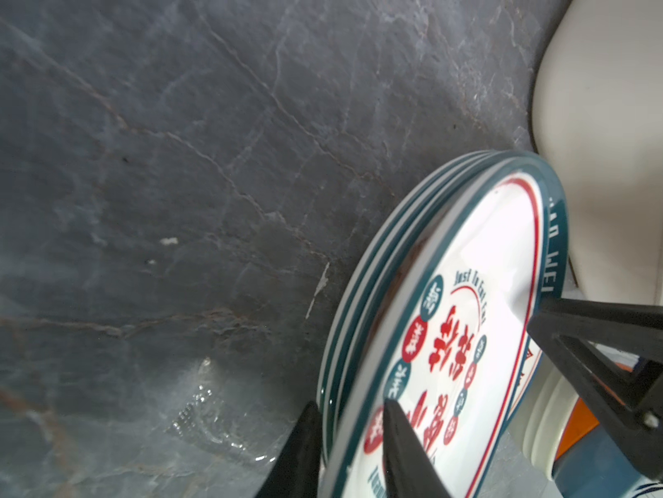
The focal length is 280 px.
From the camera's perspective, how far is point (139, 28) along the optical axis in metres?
0.078

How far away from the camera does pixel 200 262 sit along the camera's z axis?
98 mm

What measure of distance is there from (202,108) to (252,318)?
0.070m

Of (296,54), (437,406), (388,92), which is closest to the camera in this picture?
(296,54)

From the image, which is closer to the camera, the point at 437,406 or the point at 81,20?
the point at 81,20

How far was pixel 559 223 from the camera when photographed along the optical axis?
16.7 centimetres

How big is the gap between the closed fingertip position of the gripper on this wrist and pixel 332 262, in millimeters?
58

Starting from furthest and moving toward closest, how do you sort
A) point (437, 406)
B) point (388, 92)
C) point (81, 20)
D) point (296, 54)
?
point (437, 406) > point (388, 92) > point (296, 54) > point (81, 20)

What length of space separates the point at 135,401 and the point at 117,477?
1.06 inches

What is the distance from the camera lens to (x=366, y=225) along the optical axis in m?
0.132

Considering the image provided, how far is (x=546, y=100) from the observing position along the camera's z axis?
165mm

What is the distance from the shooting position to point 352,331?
93mm

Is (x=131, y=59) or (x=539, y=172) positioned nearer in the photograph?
(x=131, y=59)

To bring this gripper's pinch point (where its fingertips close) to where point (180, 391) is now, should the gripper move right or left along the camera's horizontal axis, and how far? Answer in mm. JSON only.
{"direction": "left", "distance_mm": 61}

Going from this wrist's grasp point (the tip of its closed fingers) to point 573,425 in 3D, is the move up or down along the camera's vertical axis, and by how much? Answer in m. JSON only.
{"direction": "down", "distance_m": 0.075}

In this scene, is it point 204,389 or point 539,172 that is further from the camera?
point 539,172

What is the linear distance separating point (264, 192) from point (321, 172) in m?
0.025

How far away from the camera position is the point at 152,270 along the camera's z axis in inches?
3.62

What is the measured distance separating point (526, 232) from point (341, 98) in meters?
0.127

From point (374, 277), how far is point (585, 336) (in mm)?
138

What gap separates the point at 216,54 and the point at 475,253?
0.129 metres

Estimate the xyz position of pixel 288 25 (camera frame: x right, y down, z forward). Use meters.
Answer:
(-0.014, -0.070, 0.095)

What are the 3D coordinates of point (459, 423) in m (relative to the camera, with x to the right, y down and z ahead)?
(0.082, 0.103, 0.169)

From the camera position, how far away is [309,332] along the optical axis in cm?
12.9

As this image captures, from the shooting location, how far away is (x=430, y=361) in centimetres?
13.1

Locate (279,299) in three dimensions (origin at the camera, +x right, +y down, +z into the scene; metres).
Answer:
(-0.021, 0.019, 0.117)

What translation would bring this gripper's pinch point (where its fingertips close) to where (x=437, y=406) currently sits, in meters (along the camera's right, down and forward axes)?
(0.051, 0.027, 0.052)
